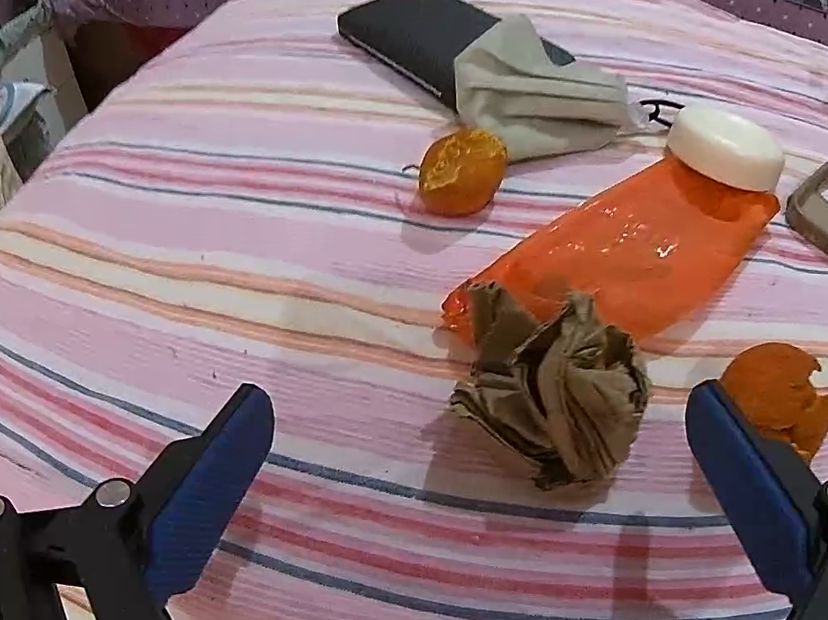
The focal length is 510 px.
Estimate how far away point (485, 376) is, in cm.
12.6
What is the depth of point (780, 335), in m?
0.158
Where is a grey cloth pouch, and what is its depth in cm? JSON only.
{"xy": [542, 108], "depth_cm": 22.6}
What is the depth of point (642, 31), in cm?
31.9
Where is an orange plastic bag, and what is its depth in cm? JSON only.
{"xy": [661, 238], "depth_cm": 18.8}
